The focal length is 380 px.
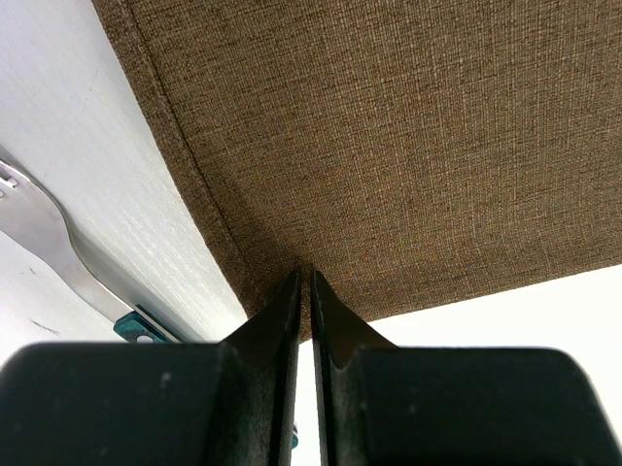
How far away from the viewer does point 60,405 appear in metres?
0.031

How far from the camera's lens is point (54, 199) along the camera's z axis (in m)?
0.127

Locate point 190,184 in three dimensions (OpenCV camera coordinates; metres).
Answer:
(-0.040, -0.017, 0.125)

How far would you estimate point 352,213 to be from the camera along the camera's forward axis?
137mm

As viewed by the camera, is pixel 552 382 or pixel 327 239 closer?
pixel 552 382

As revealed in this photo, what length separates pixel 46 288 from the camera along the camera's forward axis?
0.476 ft

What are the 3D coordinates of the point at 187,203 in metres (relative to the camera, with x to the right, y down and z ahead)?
(-0.042, -0.011, 0.128)

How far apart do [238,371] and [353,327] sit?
54 mm

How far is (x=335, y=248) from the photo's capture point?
14.4 centimetres

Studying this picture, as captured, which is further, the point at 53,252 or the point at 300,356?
the point at 300,356

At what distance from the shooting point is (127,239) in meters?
0.137

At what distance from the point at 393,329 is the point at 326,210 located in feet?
0.223

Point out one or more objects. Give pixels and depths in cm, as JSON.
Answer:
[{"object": "fork", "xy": [44, 234], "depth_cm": 13.2}]

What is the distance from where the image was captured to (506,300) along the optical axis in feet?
0.539

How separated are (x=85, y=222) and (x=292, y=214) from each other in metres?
0.072

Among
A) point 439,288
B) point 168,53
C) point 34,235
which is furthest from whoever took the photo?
point 439,288

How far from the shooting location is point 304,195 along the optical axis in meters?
0.132

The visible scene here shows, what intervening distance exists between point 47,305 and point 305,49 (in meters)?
0.137
